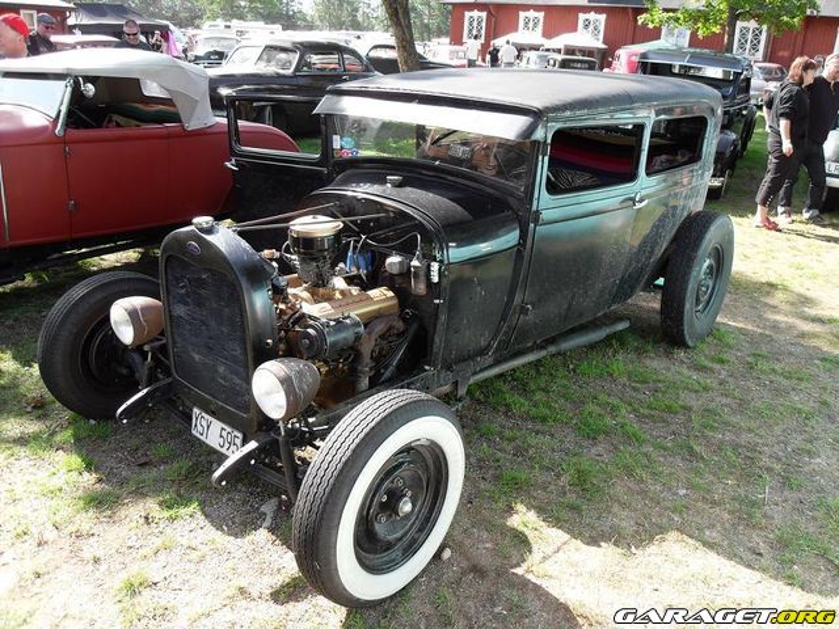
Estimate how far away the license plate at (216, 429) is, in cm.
230.5
